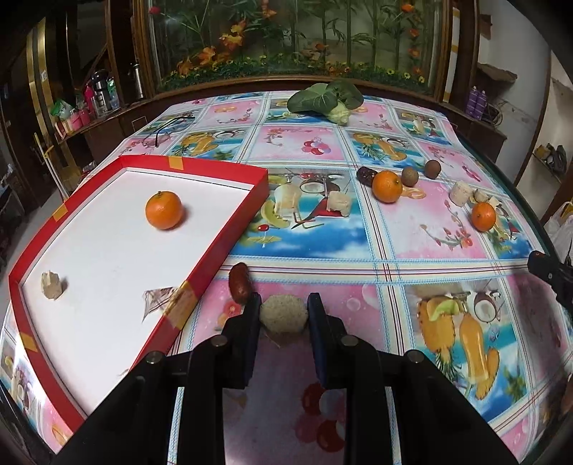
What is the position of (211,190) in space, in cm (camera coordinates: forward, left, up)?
(21.7, 7.5, 5.4)

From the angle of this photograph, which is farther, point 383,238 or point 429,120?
point 429,120

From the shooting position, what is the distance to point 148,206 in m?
0.16

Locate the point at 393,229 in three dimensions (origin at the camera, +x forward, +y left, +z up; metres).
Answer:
(0.181, -0.098, 0.011)

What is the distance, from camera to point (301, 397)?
100mm

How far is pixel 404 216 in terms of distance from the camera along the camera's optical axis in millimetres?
192

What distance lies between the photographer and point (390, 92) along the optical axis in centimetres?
90.8

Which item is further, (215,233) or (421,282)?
(215,233)

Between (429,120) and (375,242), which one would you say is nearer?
(375,242)

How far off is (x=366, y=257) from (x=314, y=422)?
122 millimetres

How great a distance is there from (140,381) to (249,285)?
0.312ft

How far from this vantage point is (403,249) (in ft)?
0.55

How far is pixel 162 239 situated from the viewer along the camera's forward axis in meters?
0.17

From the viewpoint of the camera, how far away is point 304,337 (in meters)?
0.12

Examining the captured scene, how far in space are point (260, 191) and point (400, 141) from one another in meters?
0.29

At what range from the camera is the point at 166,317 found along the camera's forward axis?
0.10m

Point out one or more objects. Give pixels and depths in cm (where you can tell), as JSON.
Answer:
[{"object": "pale chunk", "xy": [53, 285]}, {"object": "cloth", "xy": [322, 250], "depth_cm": 16.8}]

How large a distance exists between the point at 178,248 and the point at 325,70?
1.25m
